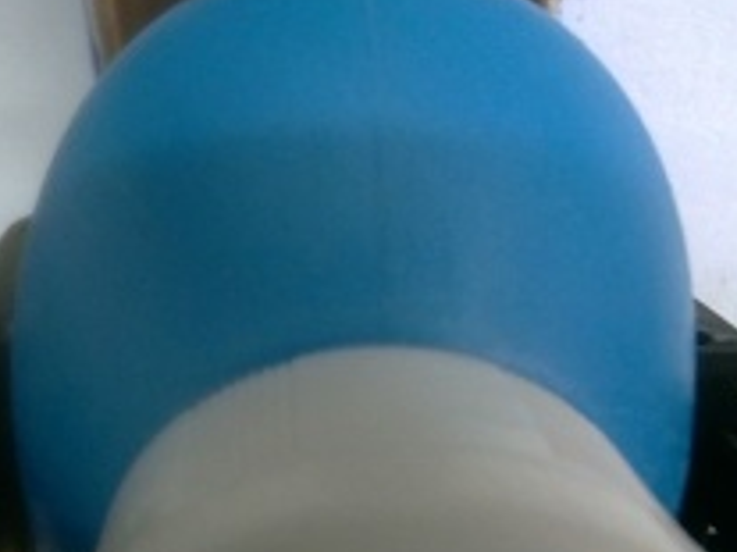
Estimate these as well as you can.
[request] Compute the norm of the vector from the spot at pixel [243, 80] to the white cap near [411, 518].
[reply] 4.7 cm
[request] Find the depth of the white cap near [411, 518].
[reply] 5.7 cm
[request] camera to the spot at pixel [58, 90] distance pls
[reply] 31.5 cm
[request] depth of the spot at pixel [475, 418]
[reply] 6.7 cm
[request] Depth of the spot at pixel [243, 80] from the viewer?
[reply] 8.0 cm
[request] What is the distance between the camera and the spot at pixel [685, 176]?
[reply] 36.8 cm
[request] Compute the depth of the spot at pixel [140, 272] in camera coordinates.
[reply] 7.6 cm
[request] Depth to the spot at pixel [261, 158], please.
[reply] 7.7 cm
